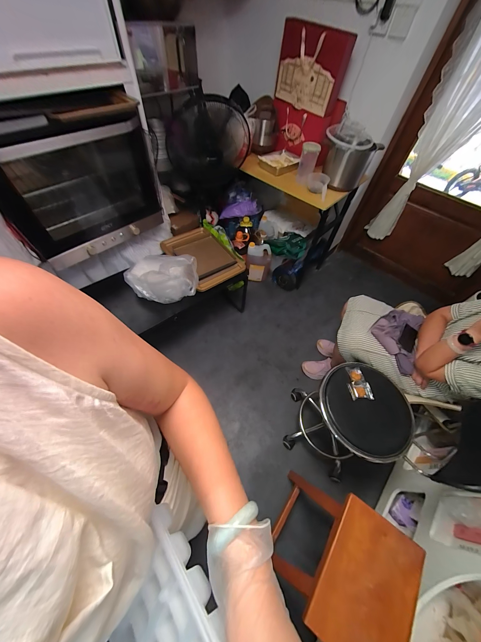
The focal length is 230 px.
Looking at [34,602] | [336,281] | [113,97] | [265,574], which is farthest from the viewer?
[336,281]

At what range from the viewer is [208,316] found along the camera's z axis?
174.5cm

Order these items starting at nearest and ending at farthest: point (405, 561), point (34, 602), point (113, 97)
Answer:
point (34, 602)
point (405, 561)
point (113, 97)

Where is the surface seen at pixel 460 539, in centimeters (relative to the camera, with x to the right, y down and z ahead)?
(79.9, 78.9, 83.4)

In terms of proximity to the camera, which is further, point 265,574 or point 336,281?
point 336,281

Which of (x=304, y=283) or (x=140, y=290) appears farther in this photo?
(x=304, y=283)

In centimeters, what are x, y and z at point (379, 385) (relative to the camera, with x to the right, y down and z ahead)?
(57.4, 26.4, 95.1)

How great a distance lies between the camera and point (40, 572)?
12.4 centimetres

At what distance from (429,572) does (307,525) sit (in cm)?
49.5

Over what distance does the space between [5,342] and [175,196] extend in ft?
6.74

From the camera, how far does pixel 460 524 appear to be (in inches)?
34.23

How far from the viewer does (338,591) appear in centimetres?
59.2

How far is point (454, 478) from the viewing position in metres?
0.62

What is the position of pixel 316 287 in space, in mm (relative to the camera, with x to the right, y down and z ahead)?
(649, -289, 1970)

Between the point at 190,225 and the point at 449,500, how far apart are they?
7.064 feet

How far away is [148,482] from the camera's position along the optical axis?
0.701ft

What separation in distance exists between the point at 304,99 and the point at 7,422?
1813mm

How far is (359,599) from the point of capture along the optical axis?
58.6 centimetres

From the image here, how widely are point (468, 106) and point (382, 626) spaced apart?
226.6 centimetres

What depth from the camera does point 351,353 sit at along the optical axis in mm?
1126

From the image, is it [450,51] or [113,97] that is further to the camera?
[450,51]

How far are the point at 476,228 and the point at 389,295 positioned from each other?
65.9 cm

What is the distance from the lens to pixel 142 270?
118.0 centimetres
